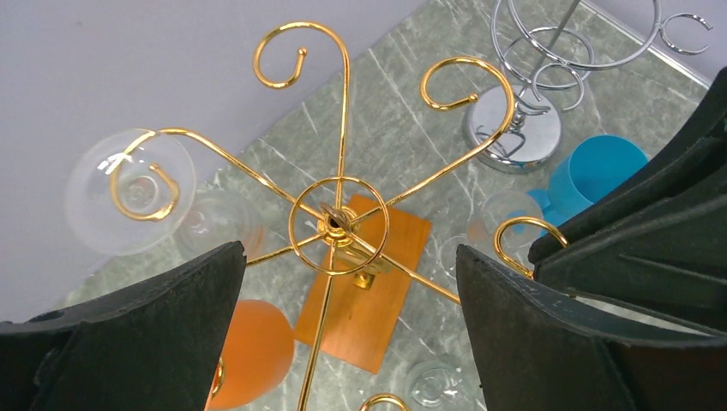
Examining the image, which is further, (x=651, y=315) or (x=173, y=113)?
(x=173, y=113)

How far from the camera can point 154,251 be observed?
0.54 metres

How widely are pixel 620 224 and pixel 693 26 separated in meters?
0.66

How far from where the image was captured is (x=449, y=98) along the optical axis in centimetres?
59.5

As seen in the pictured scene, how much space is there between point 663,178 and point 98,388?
0.706 feet

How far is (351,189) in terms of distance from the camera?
0.56m

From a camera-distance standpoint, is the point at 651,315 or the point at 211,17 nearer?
the point at 651,315

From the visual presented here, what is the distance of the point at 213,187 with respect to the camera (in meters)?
0.57

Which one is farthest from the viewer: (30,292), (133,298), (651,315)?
(30,292)

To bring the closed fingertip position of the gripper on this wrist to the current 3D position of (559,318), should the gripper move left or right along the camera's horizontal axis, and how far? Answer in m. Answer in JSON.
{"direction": "right", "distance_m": 0.047}

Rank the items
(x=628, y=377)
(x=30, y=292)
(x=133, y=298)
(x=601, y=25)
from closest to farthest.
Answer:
(x=628, y=377), (x=133, y=298), (x=30, y=292), (x=601, y=25)

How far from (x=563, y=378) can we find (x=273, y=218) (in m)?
0.51

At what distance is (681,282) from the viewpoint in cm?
15.4

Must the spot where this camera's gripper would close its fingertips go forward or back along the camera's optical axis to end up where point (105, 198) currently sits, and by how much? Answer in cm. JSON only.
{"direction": "forward", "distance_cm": 5.3}

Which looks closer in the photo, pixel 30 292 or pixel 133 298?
pixel 133 298

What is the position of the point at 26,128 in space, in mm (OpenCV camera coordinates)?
(-317, -75, 345)

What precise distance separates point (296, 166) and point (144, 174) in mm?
372

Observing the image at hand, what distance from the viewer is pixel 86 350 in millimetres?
65

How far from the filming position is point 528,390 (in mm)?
84

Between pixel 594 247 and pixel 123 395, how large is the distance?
0.17m

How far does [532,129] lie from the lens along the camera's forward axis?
0.55m

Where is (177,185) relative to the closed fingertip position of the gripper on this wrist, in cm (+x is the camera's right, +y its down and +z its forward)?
(-9.8, -3.0, 5.8)

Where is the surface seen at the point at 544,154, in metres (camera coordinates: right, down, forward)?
(0.267, -0.078, 0.539)

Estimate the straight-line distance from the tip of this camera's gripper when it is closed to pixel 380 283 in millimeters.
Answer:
357

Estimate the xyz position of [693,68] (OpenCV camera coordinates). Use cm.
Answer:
(53.8, -22.7, 59.4)

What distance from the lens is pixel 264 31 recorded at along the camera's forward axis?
0.46m
